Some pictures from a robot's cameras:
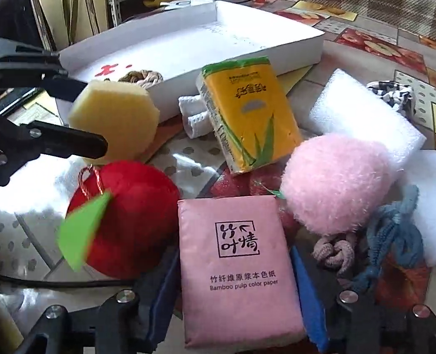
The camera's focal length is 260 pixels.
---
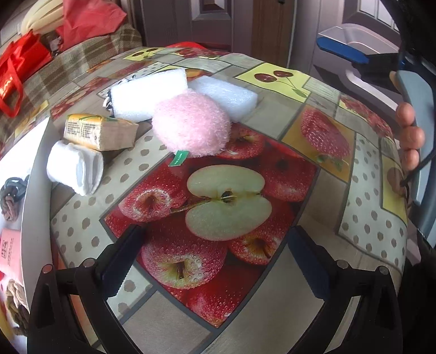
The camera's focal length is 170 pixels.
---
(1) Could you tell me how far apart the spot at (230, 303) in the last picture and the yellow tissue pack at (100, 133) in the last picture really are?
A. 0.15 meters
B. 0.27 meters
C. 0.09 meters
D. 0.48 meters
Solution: A
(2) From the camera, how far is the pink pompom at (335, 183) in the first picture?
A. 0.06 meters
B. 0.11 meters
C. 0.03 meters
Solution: B
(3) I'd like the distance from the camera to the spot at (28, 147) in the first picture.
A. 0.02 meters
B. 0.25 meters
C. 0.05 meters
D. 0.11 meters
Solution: D
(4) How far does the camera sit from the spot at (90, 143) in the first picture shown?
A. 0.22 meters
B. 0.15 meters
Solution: B
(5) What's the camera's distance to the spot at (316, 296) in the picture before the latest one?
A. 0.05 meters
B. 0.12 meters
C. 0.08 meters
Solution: C
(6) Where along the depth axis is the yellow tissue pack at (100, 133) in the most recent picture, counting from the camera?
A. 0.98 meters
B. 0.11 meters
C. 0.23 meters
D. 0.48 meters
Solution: B
